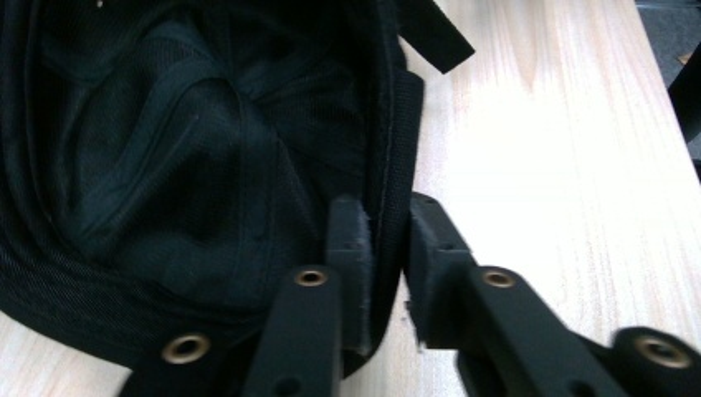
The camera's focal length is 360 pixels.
Operator: distance camera point x=553, y=153
[a] 16.6cm
[b] 9.3cm
Robot: [a]
Operator: Using depth, how far is point x=103, y=217 from point x=553, y=153?
[a] 65.7cm
[b] 120.3cm
[c] 35.9cm
[d] 19.6cm
Robot: [d]
Operator: How far does point x=103, y=217 lie from the point of view of this shot?
[a] 26.4cm
[b] 14.1cm
[c] 49.6cm
[d] 7.5cm
Robot: [b]
